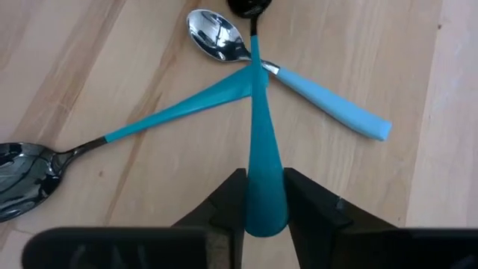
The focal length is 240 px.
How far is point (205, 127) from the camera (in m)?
0.16
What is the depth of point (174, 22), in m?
0.17
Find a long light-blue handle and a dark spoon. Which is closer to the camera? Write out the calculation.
Long light-blue handle: at (362, 122), depth ≈ 16.8 cm
Dark spoon: at (33, 165), depth ≈ 13.1 cm
Comparison: 13.1 < 16.8
Closer to the camera: dark spoon
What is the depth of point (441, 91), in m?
0.19
